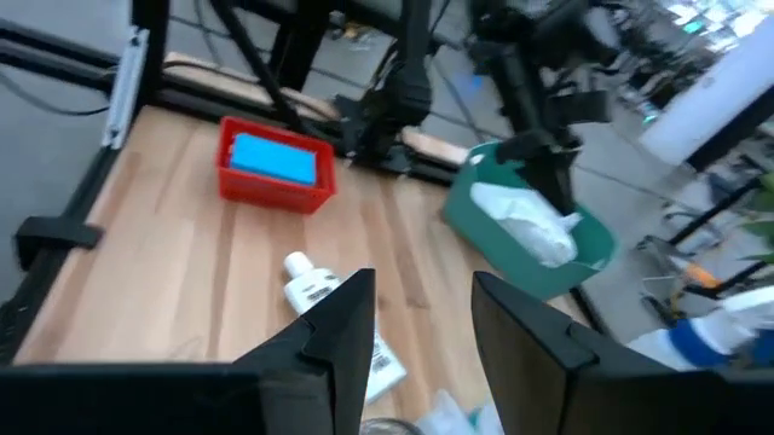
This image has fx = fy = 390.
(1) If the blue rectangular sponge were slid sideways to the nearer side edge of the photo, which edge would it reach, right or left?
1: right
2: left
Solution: 2
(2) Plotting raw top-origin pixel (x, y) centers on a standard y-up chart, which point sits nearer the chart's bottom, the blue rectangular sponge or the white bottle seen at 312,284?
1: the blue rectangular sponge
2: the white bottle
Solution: 1
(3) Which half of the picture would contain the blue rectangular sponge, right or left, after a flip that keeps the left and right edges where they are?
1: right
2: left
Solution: 2
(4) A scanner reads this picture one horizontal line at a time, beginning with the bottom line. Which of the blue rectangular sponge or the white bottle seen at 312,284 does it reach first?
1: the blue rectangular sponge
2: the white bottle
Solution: 2
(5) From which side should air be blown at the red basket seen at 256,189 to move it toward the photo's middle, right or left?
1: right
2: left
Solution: 2
